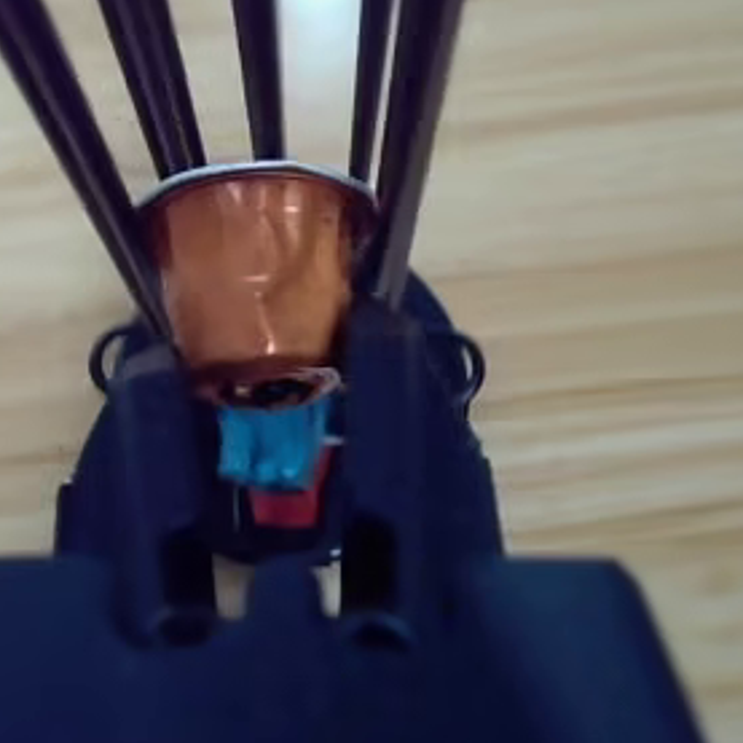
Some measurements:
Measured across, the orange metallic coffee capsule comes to 2.6cm.
